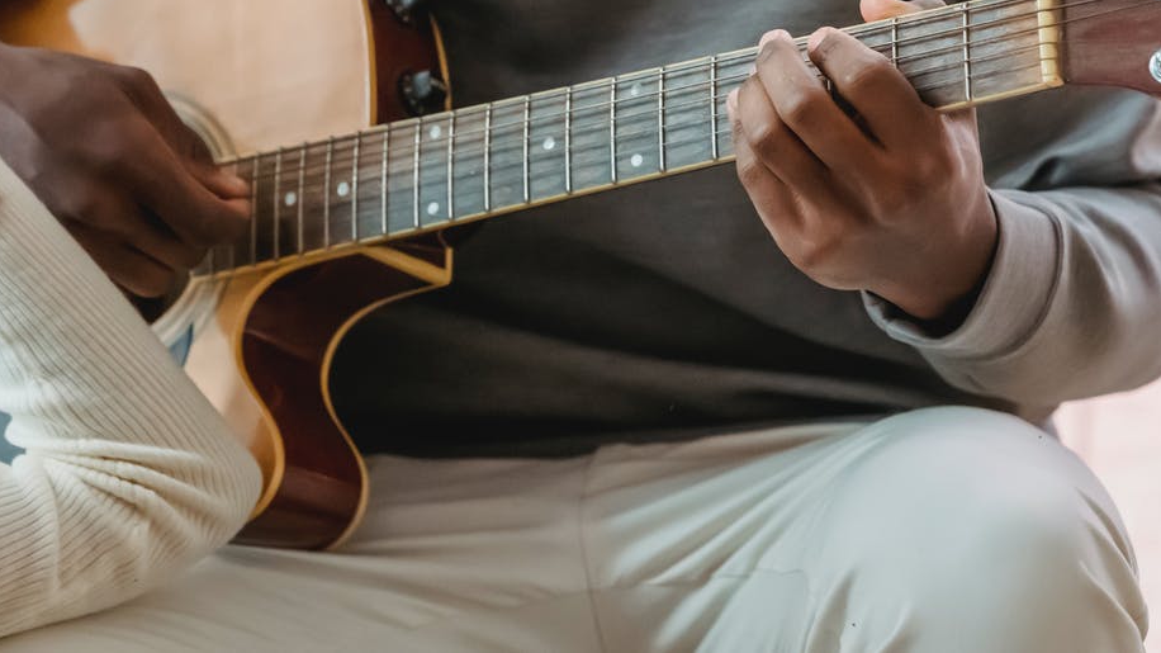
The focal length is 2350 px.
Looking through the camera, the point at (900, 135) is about 3.4 ft away.
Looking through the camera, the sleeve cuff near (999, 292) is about 3.7 ft away.
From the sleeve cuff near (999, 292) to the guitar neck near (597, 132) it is 0.7 ft.
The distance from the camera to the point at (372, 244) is 4.1 ft.
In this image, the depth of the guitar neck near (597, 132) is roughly 3.8 ft.
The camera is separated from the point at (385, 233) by 4.1 ft.
